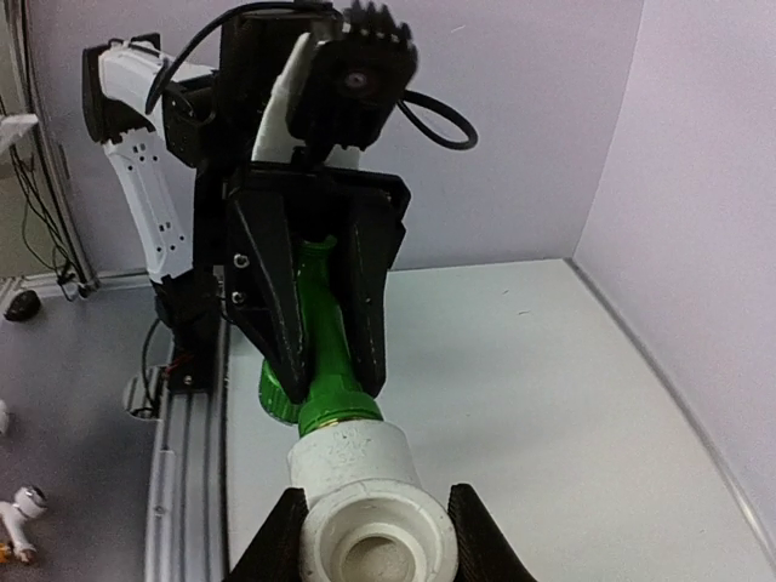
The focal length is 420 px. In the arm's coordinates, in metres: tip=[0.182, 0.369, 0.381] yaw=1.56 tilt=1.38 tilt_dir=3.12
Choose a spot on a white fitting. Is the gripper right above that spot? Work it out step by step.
White fitting: at (372, 528)
Going straight down, the gripper lands at: (388, 500)
Gap right in the image: about -0.004 m
Gap up in the image: about -0.010 m
Image right, in the arm's axes = (cos(yaw), sin(yaw)) = (cos(1.56), sin(1.56)) = (0.011, 1.000)
Image up, in the arm's axes = (-sin(yaw), cos(yaw)) = (-1.000, 0.011)
Move = gap right * image right + gap up * image up = -0.004 * (0.011, 1.000) + (-0.010) * (-1.000, 0.011) = (0.010, -0.004) m
New position = tip + move = (0.182, 0.369) + (0.010, -0.004) = (0.192, 0.365) m
Distance to move = sqrt(0.010^2 + (-0.004)^2) = 0.011 m
Lined up (within 0.02 m)? 0.011 < 0.02, so yes
